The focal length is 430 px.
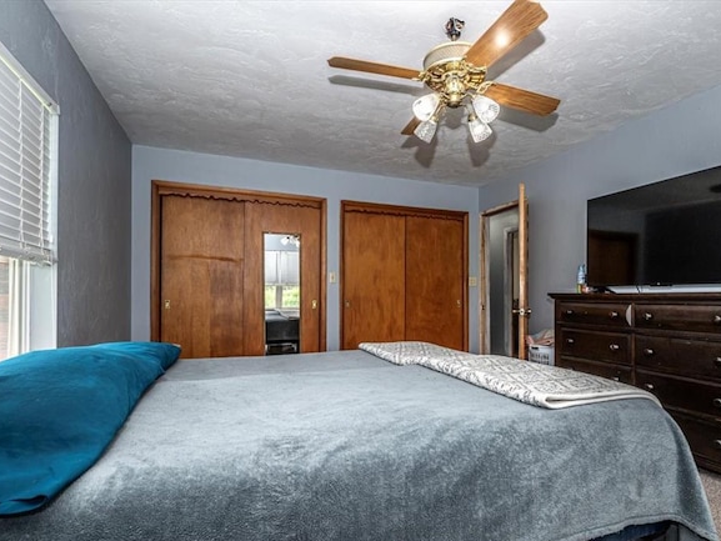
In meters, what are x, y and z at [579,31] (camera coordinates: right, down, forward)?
(1.07, -1.16, 2.07)

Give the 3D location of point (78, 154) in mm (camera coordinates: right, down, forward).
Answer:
(-1518, -625, 2337)

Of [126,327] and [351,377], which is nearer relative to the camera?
[351,377]

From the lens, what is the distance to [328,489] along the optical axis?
38.0 inches

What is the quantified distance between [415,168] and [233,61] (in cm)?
236

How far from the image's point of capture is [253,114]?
10.2 ft

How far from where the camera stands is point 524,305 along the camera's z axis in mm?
3448

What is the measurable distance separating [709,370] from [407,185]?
3261 millimetres

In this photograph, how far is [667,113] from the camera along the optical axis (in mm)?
2924

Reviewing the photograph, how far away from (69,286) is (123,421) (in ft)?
4.58

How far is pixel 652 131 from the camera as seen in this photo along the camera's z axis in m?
3.03

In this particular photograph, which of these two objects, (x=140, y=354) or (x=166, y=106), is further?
(x=166, y=106)

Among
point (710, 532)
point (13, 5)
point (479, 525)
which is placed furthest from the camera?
point (13, 5)

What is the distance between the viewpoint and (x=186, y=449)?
1.00 m

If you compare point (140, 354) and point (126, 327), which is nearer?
point (140, 354)

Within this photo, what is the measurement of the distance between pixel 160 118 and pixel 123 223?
34.6 inches

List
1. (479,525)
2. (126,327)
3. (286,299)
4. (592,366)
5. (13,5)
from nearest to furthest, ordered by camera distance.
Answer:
1. (479,525)
2. (13,5)
3. (592,366)
4. (126,327)
5. (286,299)

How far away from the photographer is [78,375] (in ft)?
3.71

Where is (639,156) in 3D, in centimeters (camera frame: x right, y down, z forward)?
(207, -84, 315)

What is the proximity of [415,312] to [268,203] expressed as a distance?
1998 millimetres

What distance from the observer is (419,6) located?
1.88m

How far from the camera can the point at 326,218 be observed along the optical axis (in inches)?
175

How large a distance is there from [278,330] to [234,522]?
3509mm
